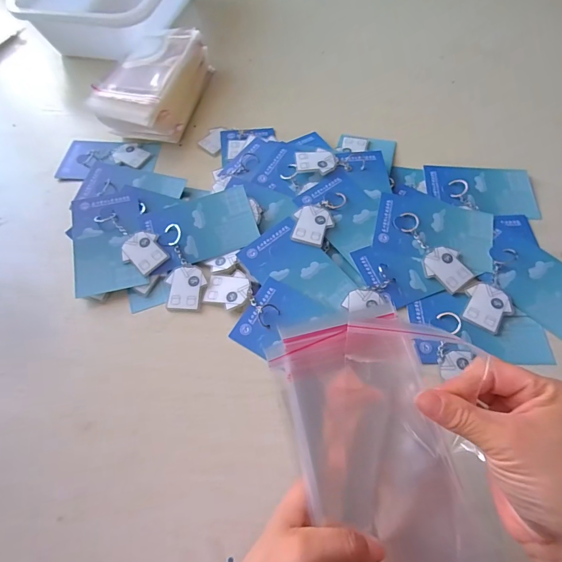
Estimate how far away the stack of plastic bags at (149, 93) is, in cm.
58.8
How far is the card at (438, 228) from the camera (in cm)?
43.7
